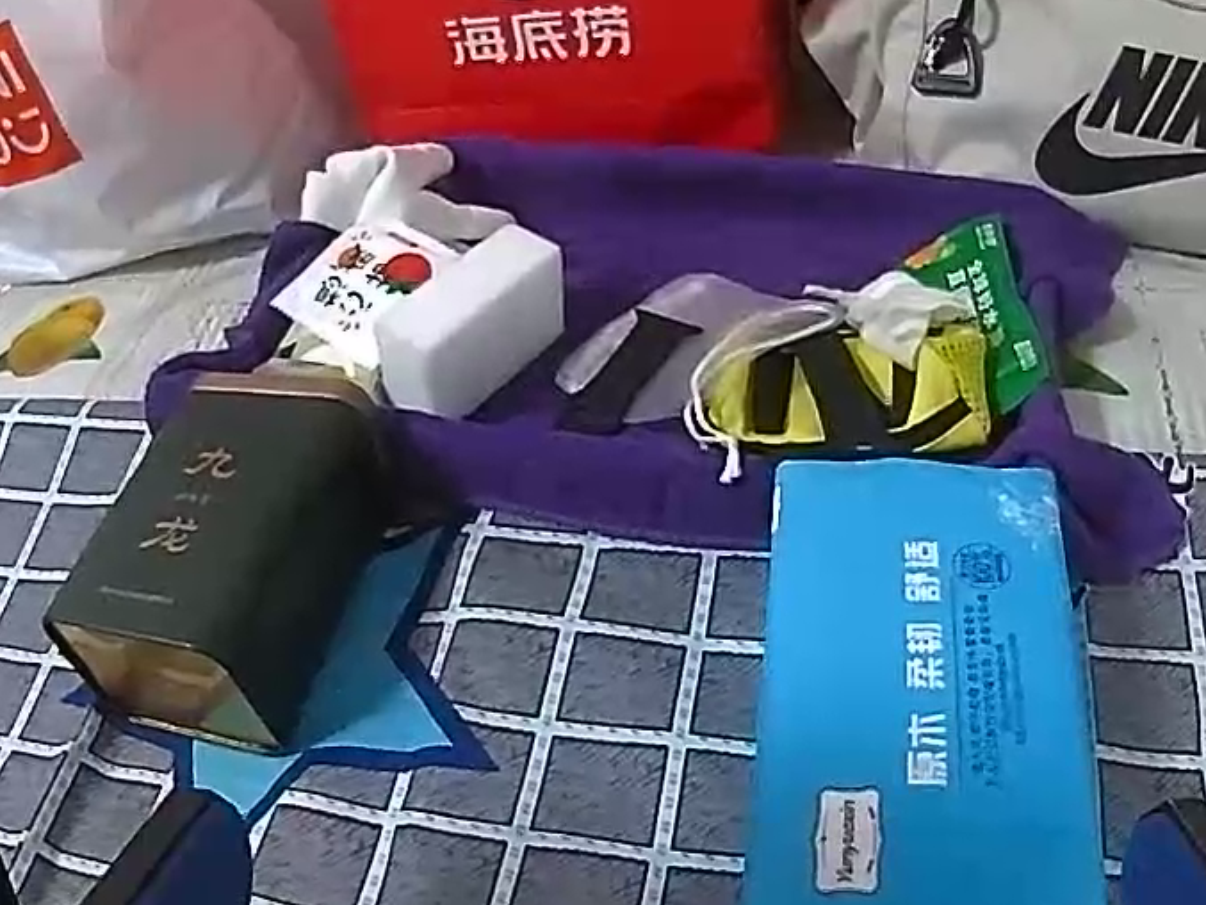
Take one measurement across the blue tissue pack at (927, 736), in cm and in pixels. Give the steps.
Real size ≈ 8.7 cm
Edge pixels: (756, 734), (1094, 738)
Size in the image = √((1094 - 756)² + (738 - 734)²) = 338 px
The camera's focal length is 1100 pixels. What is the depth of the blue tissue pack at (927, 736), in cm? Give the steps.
Distance from the camera = focal length × real size / size in the image = 1100 × 8.7 / 338 = 28.3 cm
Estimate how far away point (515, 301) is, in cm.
43.0
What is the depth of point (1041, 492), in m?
0.320
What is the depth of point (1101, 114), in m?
0.459
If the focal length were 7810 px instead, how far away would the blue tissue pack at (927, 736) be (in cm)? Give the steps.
Distance from the camera = focal length × real size / size in the image = 7810 × 8.7 / 338 = 201.0 cm
